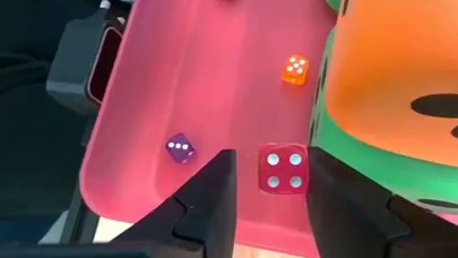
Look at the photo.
> If I'm the end effector, what's the offset to the small red die from my fingertips?
Head 0.1 cm right, 0.3 cm up and 0.4 cm back.
